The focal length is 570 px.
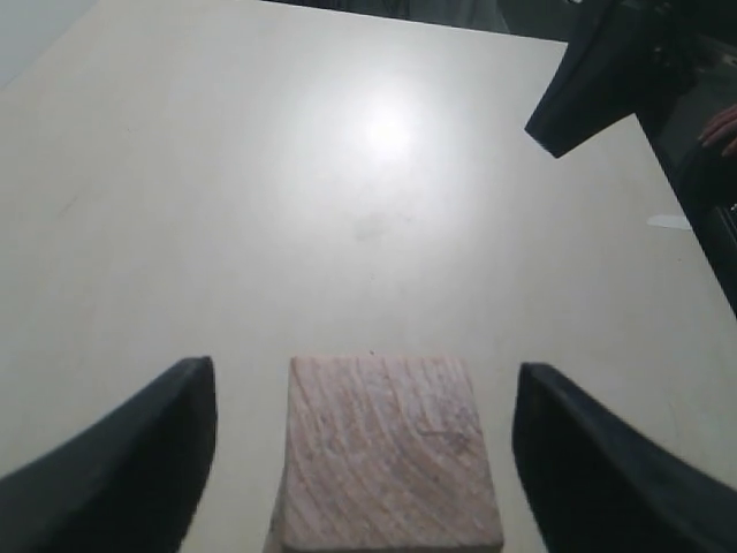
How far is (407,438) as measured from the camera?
108 mm

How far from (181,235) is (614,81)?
1.103ft

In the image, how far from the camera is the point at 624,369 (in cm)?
41.7

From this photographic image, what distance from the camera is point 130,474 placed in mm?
80

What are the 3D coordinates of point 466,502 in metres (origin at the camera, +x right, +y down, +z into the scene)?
(0.018, 0.044, 0.100)

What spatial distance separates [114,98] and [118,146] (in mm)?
89

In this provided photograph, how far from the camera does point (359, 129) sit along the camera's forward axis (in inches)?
23.78

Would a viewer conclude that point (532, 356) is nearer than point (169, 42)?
Yes

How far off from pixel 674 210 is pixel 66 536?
0.605 m

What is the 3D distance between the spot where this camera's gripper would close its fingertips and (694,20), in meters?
0.237

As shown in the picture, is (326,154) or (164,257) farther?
(326,154)

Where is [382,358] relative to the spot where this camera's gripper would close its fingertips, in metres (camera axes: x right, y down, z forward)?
(0.002, -0.009, 0.000)

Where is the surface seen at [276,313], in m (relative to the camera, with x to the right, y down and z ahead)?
(-0.066, 0.046, 0.416)

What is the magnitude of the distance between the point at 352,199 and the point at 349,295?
0.117 metres

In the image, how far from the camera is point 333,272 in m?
0.452

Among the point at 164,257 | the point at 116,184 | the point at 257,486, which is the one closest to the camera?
the point at 257,486

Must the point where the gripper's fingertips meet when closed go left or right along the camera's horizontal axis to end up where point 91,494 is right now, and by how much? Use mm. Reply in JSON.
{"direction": "left", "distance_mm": 35}

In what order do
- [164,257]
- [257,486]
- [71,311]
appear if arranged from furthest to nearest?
[164,257], [71,311], [257,486]

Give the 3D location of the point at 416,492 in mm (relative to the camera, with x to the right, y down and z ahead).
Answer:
(9, 43, 101)

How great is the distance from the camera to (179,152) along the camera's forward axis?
1.776 feet

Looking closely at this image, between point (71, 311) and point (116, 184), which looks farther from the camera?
point (116, 184)

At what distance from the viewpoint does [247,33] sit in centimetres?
73.4

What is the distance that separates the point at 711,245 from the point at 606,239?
0.313 feet

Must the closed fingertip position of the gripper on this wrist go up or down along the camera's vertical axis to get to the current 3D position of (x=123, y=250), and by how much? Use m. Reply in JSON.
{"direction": "up", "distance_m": 0.032}

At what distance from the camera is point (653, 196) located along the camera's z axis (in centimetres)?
57.5

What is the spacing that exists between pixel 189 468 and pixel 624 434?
7.4 cm

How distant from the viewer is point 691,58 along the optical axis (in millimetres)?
265
